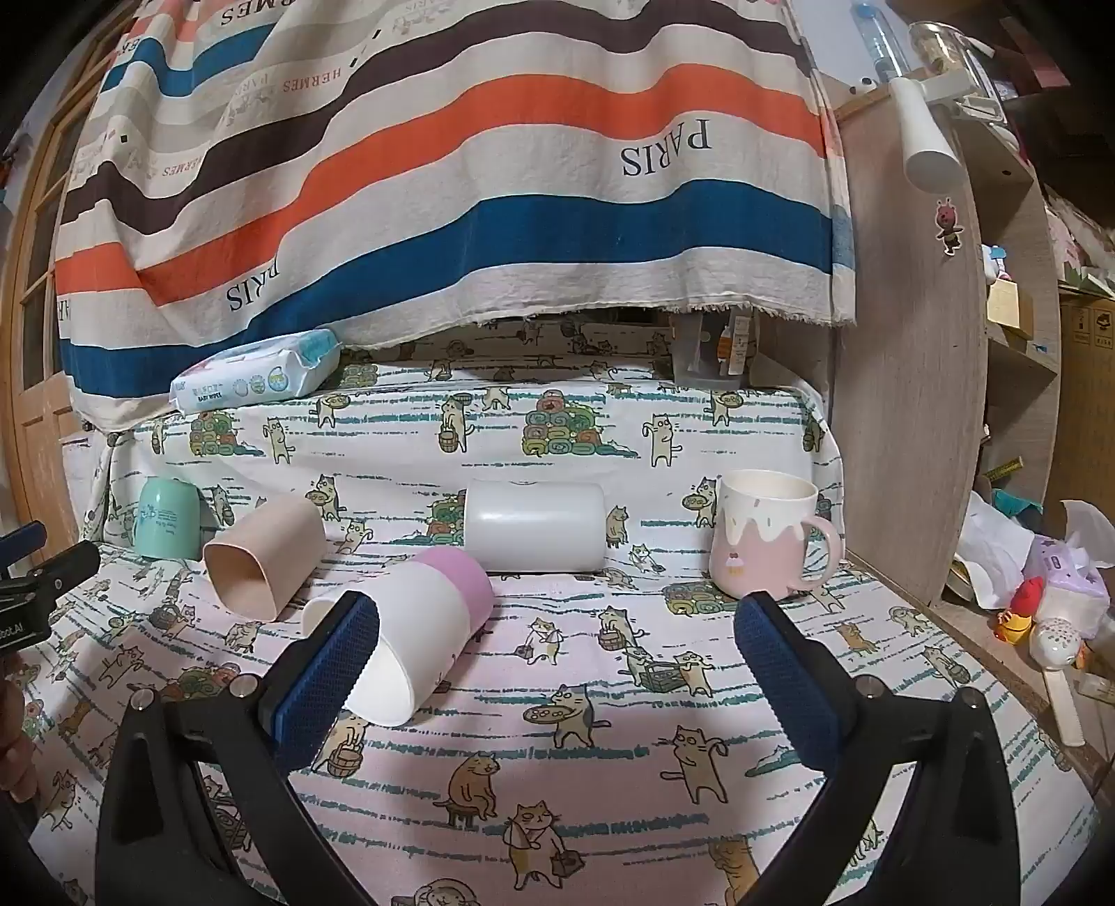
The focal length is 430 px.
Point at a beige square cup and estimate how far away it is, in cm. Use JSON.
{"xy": [288, 533], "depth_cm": 29.1}
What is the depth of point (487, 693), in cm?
22.3
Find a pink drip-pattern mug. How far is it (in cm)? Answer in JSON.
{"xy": [764, 511], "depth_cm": 28.3}
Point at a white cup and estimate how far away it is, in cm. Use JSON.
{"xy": [532, 527], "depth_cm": 33.0}
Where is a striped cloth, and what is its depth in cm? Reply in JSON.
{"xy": [389, 174], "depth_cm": 34.3}
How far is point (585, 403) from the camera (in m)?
0.40
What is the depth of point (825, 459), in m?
0.41
